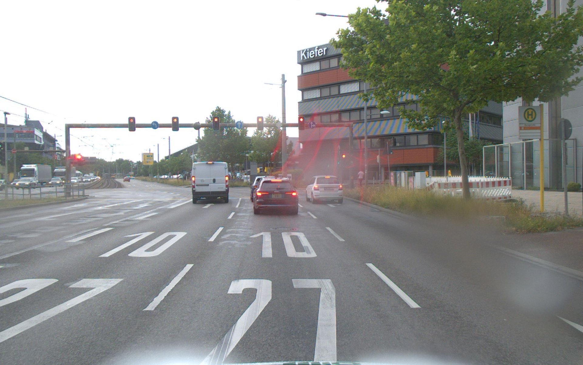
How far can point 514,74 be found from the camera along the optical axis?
49.4 ft

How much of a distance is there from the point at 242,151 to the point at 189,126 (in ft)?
102

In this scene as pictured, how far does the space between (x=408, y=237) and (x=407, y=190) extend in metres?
12.0

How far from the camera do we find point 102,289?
21.9 feet

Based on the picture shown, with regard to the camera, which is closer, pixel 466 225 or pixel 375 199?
pixel 466 225

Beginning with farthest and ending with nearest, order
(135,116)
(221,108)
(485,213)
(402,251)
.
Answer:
(221,108), (135,116), (485,213), (402,251)

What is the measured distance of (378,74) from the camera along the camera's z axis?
1740 cm

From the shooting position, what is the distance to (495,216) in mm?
13599

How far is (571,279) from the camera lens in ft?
24.5

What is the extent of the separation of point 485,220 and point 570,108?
2158cm

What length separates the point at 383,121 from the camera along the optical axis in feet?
223

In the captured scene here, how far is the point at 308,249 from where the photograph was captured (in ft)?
33.8

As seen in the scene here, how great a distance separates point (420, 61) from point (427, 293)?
363 inches

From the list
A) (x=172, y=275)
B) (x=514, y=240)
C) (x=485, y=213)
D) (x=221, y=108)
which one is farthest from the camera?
(x=221, y=108)

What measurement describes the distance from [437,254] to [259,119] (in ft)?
98.0

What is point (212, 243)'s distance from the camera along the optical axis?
36.0 feet

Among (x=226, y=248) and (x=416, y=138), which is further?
(x=416, y=138)

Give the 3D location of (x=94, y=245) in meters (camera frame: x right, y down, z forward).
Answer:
(-4.39, 1.36, 10.69)

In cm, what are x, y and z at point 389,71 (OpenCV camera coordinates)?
(317, -351, 1671)

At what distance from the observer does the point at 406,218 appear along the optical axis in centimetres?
1751

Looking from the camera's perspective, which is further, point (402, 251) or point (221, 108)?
point (221, 108)

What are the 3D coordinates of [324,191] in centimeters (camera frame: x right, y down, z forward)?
(149, 59, 2593)

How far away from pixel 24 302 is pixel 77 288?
842 mm
